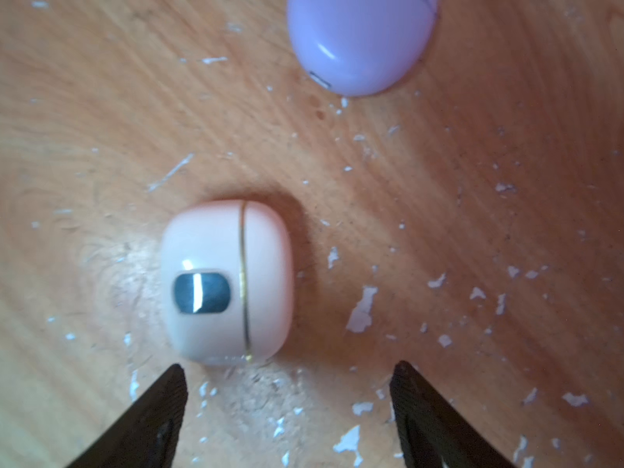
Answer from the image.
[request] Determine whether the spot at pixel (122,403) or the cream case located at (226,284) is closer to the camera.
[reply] The cream case located at (226,284)
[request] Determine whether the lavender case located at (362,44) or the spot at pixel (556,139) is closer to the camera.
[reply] The lavender case located at (362,44)
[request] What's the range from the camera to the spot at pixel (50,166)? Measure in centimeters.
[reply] 9.3 centimeters
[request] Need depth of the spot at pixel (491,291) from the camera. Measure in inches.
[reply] 4.6 inches
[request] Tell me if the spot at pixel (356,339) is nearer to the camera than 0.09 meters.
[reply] No
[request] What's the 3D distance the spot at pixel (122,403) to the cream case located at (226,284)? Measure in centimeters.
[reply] 7.7 centimeters
